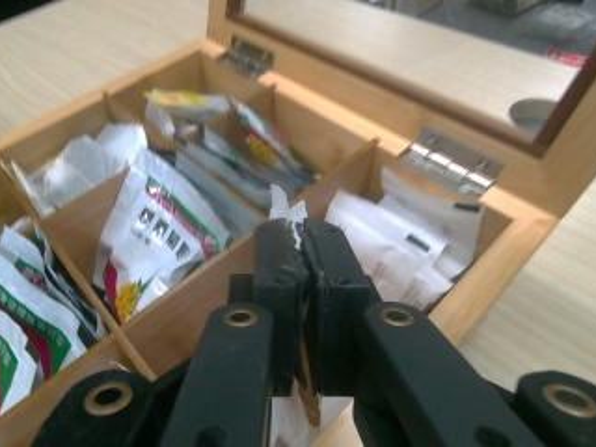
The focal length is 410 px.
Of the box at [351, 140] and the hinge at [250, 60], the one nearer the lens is the box.
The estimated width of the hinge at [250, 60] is 1.7 cm.
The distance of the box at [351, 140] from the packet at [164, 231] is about 10.0 cm.
